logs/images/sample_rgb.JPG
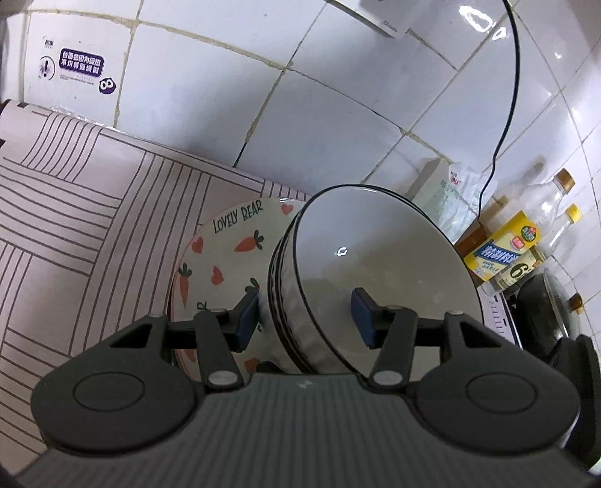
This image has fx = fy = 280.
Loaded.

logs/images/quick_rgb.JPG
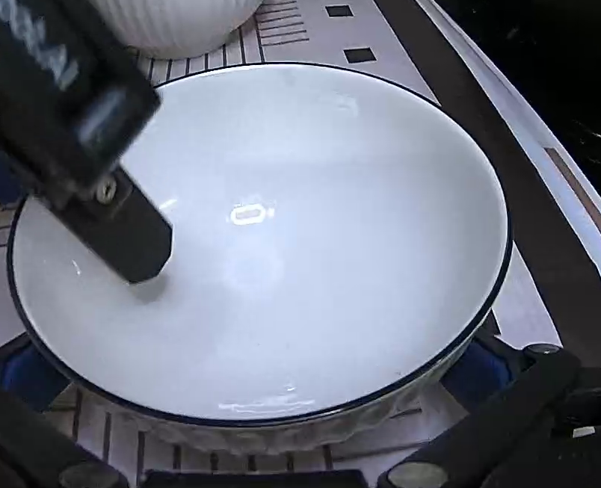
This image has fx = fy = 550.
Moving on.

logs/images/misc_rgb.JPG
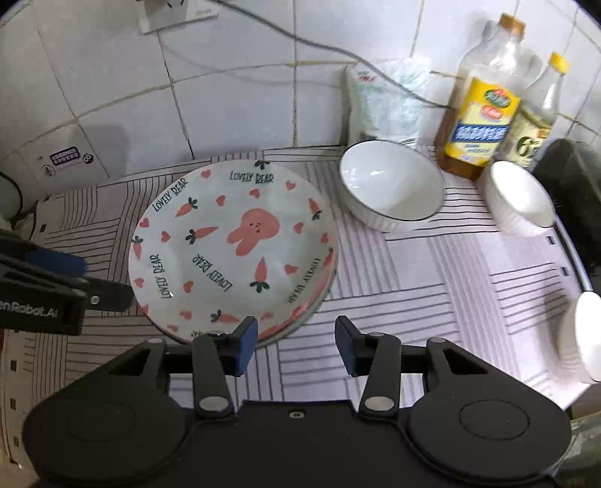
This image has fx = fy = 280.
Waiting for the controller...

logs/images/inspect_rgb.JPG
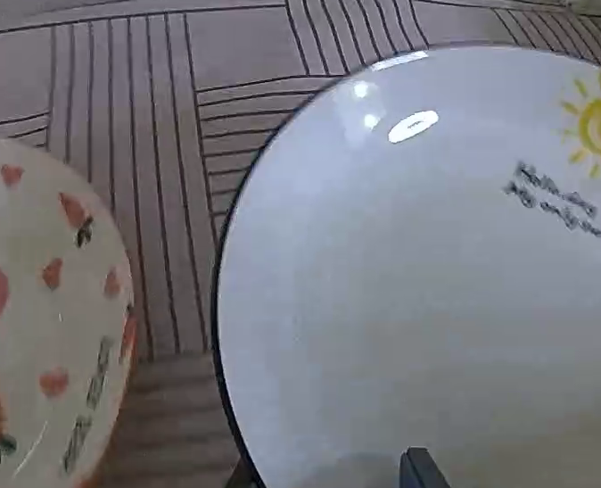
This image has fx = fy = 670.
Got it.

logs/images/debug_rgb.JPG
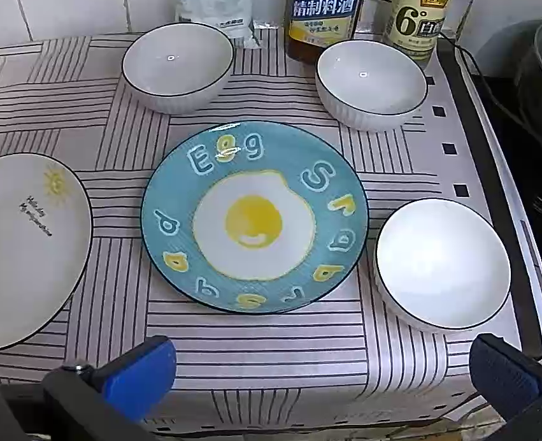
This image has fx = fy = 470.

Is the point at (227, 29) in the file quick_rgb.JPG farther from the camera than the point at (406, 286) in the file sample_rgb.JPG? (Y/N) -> Y
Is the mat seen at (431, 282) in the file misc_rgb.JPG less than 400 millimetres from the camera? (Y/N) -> Y
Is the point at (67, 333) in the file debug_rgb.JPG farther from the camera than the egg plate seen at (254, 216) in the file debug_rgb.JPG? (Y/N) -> N
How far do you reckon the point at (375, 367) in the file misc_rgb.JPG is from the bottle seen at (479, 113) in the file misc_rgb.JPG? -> 388 millimetres
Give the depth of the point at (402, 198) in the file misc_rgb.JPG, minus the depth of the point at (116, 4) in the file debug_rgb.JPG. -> -204 millimetres
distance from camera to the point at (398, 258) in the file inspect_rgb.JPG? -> 199 millimetres
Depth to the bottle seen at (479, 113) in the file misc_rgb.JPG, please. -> 274 millimetres
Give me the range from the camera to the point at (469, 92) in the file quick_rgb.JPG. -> 269 millimetres
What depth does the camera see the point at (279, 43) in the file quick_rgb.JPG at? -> 307 millimetres
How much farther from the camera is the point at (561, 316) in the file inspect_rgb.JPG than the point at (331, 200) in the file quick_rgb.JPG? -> 31 millimetres
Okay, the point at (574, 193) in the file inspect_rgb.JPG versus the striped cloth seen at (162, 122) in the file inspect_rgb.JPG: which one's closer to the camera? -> the point at (574, 193) in the file inspect_rgb.JPG
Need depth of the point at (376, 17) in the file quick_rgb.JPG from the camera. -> 324 millimetres
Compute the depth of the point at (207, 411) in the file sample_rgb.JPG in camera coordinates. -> 52 millimetres
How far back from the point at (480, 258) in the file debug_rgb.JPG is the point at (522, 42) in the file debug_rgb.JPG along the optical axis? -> 173 millimetres
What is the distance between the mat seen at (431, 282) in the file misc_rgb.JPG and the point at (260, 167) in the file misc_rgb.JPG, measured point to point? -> 229 millimetres
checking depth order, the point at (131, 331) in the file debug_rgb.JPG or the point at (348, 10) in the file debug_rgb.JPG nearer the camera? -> the point at (131, 331) in the file debug_rgb.JPG
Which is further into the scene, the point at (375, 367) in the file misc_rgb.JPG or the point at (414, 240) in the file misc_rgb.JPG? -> the point at (414, 240) in the file misc_rgb.JPG
